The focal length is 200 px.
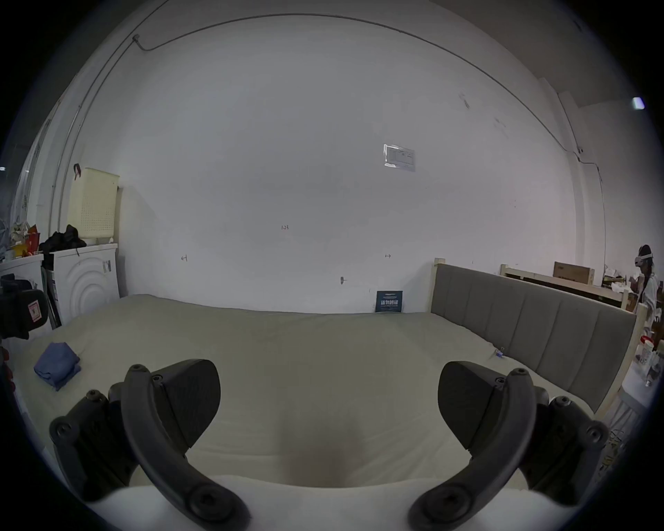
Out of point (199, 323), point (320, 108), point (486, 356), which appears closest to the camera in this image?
point (486, 356)

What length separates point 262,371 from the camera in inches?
20.17

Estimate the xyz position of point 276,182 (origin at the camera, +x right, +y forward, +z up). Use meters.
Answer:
(-0.313, 1.012, 0.468)

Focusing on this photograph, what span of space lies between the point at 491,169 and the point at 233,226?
2048 millimetres

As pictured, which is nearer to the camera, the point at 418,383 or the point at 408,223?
the point at 418,383

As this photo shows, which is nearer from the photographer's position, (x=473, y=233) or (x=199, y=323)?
(x=199, y=323)

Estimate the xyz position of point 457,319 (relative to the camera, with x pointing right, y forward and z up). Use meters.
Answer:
(0.644, 0.860, -0.277)

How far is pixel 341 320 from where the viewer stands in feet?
3.21

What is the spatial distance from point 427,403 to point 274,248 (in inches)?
38.92

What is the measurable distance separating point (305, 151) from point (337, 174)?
23.1 cm

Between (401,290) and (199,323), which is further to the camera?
(401,290)

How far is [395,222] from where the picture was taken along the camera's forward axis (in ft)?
3.73

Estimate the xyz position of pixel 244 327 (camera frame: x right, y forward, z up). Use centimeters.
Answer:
(-39.3, 79.6, -27.7)

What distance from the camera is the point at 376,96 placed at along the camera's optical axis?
1005 millimetres

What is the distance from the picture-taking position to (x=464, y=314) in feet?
2.67

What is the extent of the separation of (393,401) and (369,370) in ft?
0.50

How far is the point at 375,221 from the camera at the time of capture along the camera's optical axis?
3.672ft

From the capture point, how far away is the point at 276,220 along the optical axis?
3.414 feet

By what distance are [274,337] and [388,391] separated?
49.0 centimetres

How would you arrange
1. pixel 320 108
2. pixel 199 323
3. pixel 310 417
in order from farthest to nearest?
pixel 320 108 > pixel 199 323 > pixel 310 417

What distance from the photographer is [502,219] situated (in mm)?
1263

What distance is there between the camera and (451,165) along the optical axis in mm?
1141

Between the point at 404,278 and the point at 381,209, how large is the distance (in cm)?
45.3
